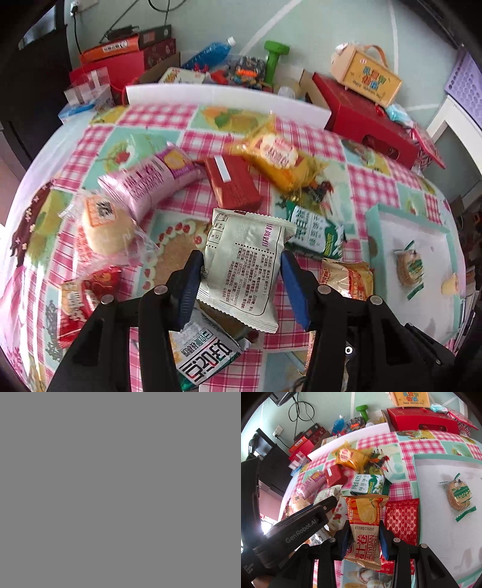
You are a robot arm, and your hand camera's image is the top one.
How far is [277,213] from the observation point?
0.201 metres

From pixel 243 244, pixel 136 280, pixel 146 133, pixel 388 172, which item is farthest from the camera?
pixel 388 172

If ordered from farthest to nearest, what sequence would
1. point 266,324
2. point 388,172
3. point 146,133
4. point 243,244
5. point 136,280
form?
point 388,172
point 146,133
point 136,280
point 243,244
point 266,324

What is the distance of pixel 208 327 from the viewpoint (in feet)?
0.371

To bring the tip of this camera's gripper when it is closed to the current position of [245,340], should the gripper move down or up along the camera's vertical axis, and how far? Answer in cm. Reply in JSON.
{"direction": "down", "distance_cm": 6.6}

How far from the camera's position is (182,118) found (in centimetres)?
24.7

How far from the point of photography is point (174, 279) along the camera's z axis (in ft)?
0.288

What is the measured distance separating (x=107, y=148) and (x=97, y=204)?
13.4cm

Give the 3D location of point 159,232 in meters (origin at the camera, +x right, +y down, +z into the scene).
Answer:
(-0.081, 0.024, 0.170)

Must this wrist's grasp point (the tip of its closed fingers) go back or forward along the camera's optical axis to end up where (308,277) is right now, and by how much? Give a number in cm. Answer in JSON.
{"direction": "back", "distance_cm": 4.1}

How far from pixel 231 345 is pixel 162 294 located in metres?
0.075

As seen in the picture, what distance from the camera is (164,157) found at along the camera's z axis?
0.555ft

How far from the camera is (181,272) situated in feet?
0.310

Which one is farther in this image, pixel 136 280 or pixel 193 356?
pixel 136 280

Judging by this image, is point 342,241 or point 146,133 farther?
point 146,133

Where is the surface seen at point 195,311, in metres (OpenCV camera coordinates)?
(-0.034, 0.078, 0.121)

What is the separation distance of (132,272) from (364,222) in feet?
0.934

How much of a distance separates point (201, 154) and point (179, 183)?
0.212ft

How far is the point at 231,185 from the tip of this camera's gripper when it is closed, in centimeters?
7.4

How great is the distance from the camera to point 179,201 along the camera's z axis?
190mm

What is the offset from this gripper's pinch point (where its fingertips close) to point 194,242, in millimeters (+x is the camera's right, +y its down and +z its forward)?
(-44, -2, 41)

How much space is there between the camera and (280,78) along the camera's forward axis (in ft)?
1.544

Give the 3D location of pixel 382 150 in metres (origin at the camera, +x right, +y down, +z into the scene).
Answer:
(0.375, -0.149, 0.365)

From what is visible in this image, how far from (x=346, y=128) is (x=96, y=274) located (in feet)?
1.619

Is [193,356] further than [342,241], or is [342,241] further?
[342,241]

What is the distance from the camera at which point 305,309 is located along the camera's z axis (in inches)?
2.73

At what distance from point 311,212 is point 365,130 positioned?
33.3 centimetres
